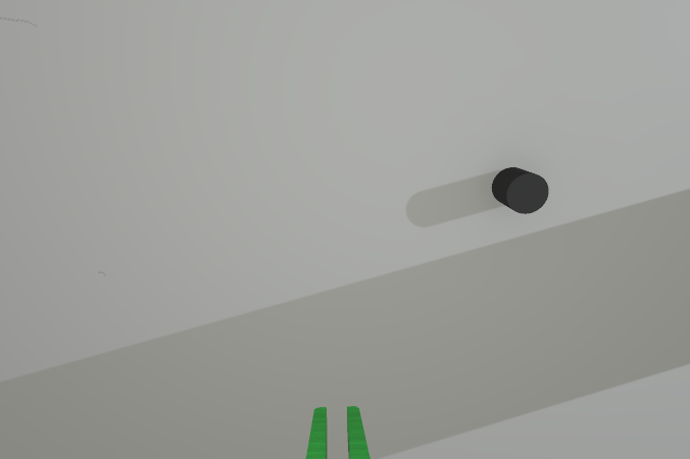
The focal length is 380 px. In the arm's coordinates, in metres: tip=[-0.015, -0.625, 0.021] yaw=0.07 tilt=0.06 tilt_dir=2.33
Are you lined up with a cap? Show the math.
Cap: at (520, 190)
Spot straight below the gripper: (339, 303)
Error right in the image ≈ 0.071 m
Error up in the image ≈ 0.056 m
Image right, in the arm's axes = (cos(yaw), sin(yaw)) = (cos(0.07), sin(0.07)) = (0.998, 0.070)
Image up, in the arm's axes = (-sin(yaw), cos(yaw)) = (-0.070, 0.998)
Move = error right × image right + error up × image up = 0.071 × (0.998, 0.070) + 0.056 × (-0.070, 0.998) = (0.067, 0.061) m
Goal = tip + move = (-0.015, -0.625) + (0.067, 0.061) = (0.052, -0.564) m
Distance to move = √(0.067² + 0.061²) = 0.091 m
Lined up (within 0.02 m)? 0.091 ≥ 0.02, so no
